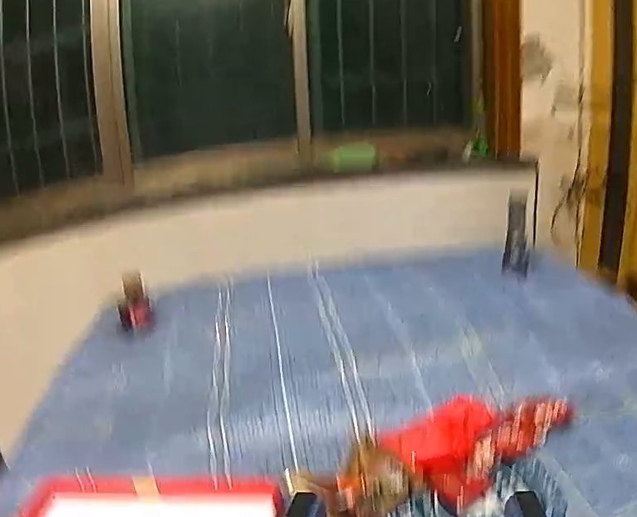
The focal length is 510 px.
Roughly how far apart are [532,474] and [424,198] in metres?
1.32

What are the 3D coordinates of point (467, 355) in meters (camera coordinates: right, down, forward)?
(0.181, 0.117, 0.602)

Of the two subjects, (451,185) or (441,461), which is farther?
(451,185)

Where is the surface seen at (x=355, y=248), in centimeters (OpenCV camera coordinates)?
(11.9, -3.4, 168.2)

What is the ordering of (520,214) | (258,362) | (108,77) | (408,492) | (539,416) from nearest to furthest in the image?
1. (408,492)
2. (539,416)
3. (258,362)
4. (520,214)
5. (108,77)

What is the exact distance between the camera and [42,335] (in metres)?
1.60

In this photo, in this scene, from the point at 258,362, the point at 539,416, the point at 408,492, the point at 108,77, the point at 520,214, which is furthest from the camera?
the point at 108,77

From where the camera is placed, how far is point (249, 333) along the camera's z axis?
2.378 ft

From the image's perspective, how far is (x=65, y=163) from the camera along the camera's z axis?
65.77 inches

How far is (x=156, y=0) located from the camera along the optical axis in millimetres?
1518

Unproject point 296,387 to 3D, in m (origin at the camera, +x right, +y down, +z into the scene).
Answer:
(-0.027, 0.146, 0.576)

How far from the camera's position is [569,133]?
1.68m

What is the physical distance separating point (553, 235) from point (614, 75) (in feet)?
2.16

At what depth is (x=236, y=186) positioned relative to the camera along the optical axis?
1608 mm

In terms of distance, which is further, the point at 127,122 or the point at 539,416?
the point at 127,122

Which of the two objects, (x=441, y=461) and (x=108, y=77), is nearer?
(x=441, y=461)

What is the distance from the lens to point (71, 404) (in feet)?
2.07

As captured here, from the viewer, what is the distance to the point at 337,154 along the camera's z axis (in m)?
1.68

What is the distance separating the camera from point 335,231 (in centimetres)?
166.4

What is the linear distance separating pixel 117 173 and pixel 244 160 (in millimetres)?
438

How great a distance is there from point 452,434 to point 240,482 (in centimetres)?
21.4

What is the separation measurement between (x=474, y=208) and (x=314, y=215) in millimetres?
543

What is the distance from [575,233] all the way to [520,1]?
899mm
